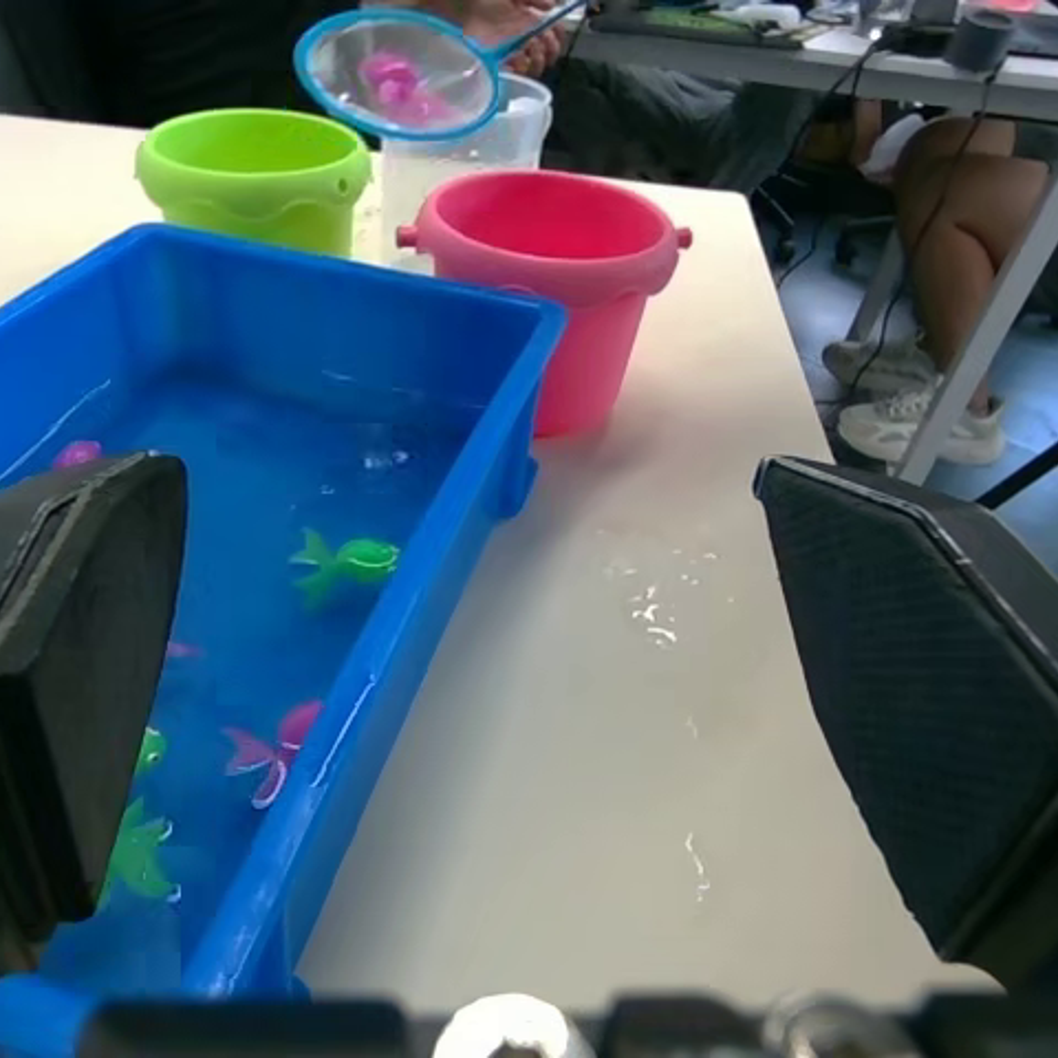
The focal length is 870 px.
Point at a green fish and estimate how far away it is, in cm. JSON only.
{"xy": [366, 560], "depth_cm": 29.7}
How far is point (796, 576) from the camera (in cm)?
9.1
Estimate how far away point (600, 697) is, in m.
0.277
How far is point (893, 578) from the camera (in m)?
0.073
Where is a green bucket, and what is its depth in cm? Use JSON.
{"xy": [278, 177], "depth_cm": 38.4}
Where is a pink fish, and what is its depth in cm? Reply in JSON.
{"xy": [254, 754], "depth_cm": 23.9}
